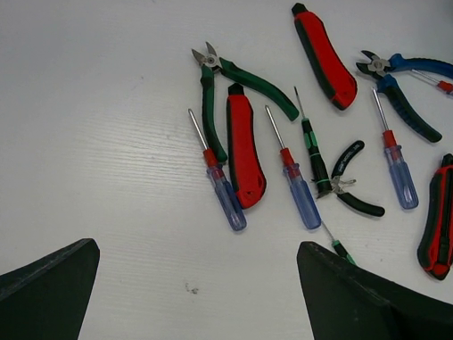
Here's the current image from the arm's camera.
If this photo were rotated a quarter turn counterclockwise, would the blue screwdriver at (399, 170) end up above or below the green pliers at (210, 63)?
[A] above
[B] below
A
Which direction, right or left, should a viewer glance to move from the blue screwdriver at (399, 170) over to the green pliers at (210, 63) in this picture?
[A] right
[B] left
B
